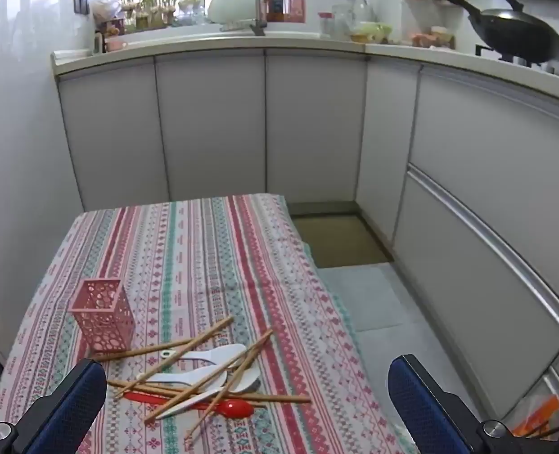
(1) Need depth of the spot at pixel (135,251) from the camera. Report lengths in m.
Solution: 0.712 m
(2) does the spot at pixel (249,340) sit closer to the lens than the spot at pixel (101,258) does
Solution: yes
(3) Which sits further from the lens, the spot at pixel (234,52) or the spot at pixel (448,94)?
Solution: the spot at pixel (234,52)
(4) Distance from the spot at pixel (101,258) to the spot at pixel (234,52) in m?
Solution: 0.866 m
(5) Could you work out the distance between the spot at pixel (413,237) and the spot at pixel (448,94) in m?
Solution: 0.487 m
(6) What's the distance from my viewpoint to the spot at pixel (413,237) in m?
Solution: 1.068 m
(7) Work out how far the spot at pixel (385,60) is from the camera's viewpoint. Report lengths in m.
Solution: 1.085 m
